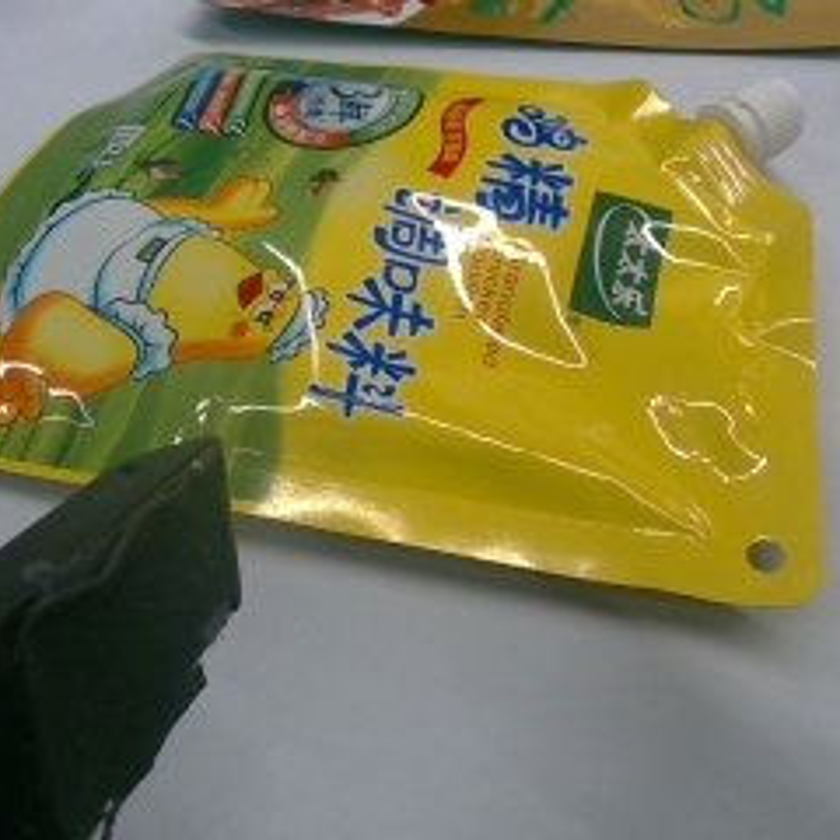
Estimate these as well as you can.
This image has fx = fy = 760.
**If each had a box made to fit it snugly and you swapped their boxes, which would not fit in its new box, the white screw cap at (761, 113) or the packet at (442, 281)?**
the packet

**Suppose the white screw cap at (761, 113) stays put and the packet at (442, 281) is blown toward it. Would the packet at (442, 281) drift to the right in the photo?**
yes

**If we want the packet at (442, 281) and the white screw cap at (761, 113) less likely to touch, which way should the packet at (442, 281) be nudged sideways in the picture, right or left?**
left

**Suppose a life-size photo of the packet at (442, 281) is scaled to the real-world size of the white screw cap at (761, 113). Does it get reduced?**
yes

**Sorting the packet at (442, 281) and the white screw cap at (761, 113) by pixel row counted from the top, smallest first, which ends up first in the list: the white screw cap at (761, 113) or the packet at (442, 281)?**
the white screw cap

